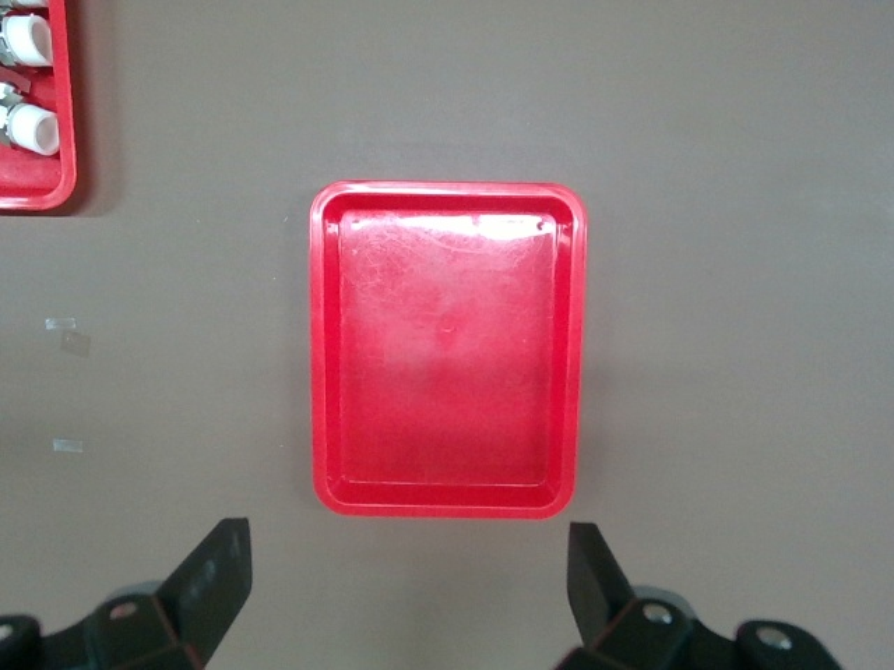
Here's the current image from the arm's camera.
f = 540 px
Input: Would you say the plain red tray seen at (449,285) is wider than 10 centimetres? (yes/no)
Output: yes
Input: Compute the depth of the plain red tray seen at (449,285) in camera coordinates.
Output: about 54.8 centimetres
